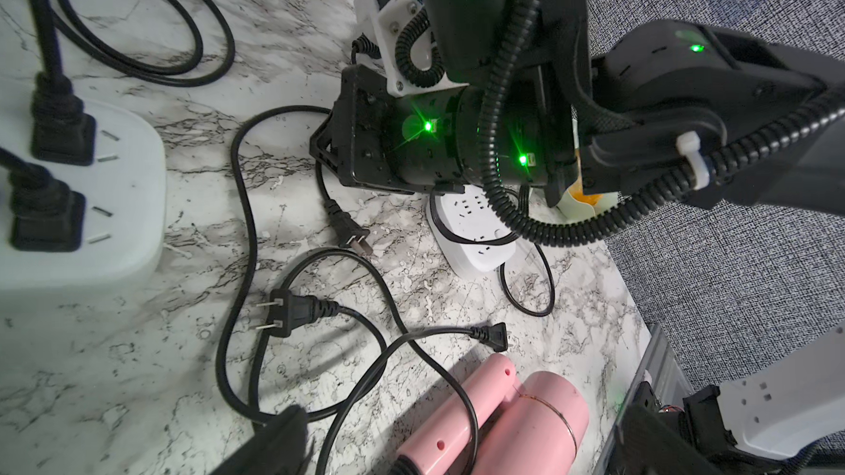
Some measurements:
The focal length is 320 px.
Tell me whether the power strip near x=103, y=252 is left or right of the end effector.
Left, no doubt.
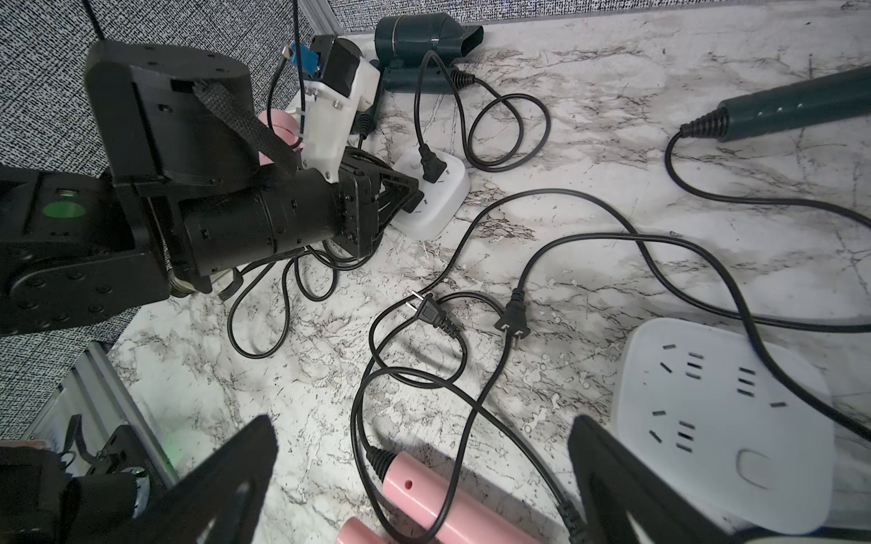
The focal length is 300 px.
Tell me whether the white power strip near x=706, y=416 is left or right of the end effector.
Right, no doubt.
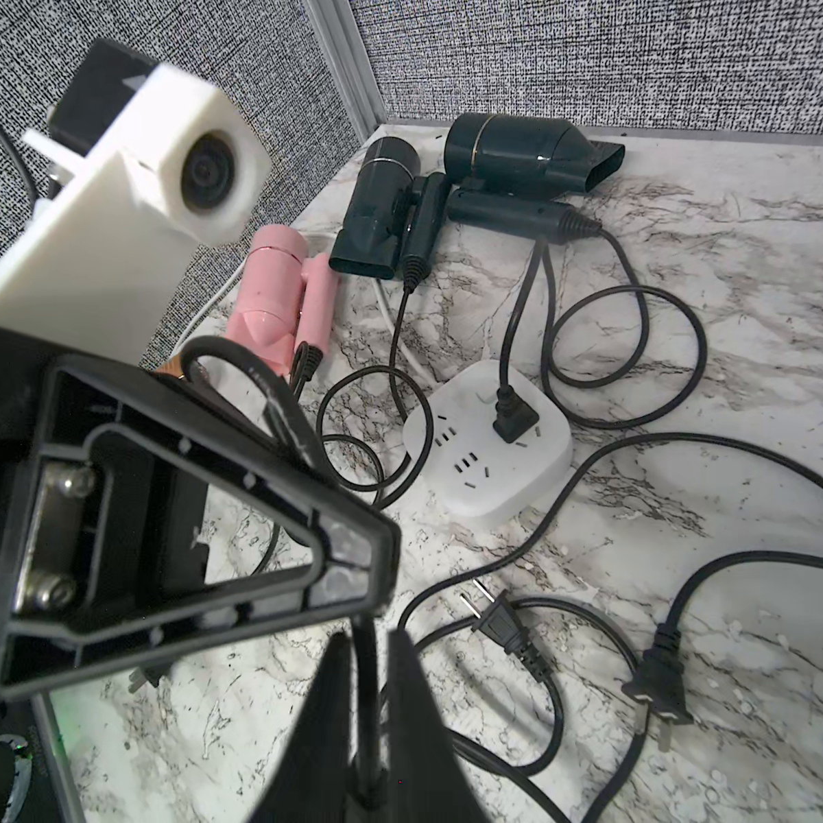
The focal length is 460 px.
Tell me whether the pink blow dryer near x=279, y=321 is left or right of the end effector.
Left, no doubt.
